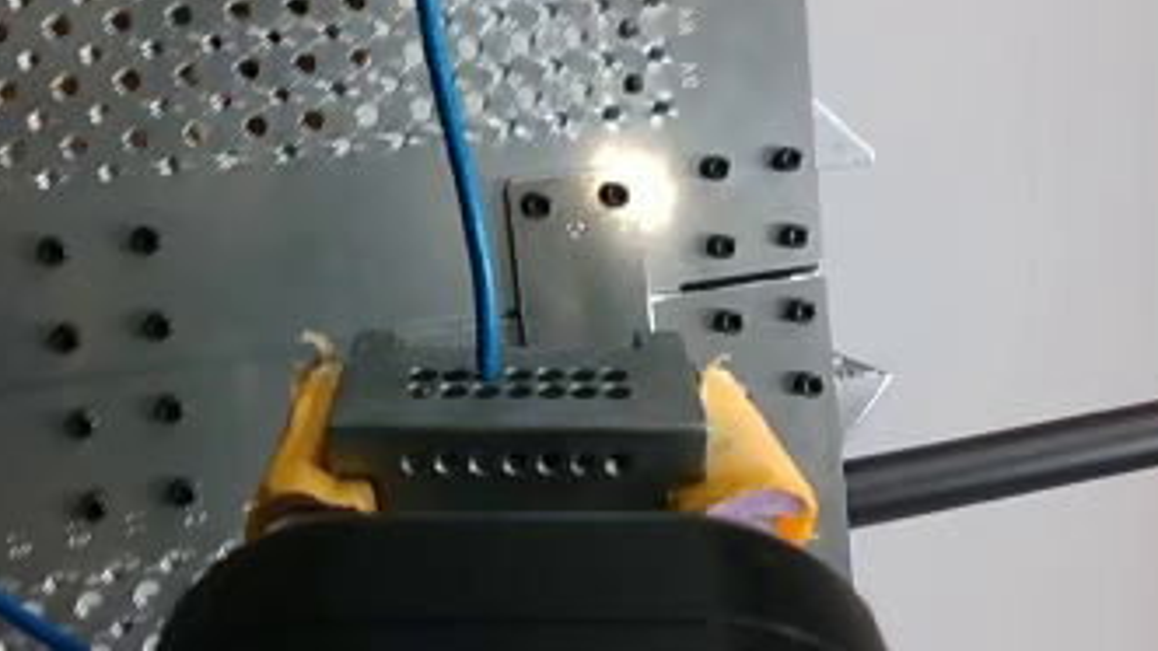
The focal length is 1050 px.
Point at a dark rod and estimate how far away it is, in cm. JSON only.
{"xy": [1054, 449], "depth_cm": 47.9}
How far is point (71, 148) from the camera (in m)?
0.36
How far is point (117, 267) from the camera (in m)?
0.37
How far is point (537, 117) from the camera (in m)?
0.39
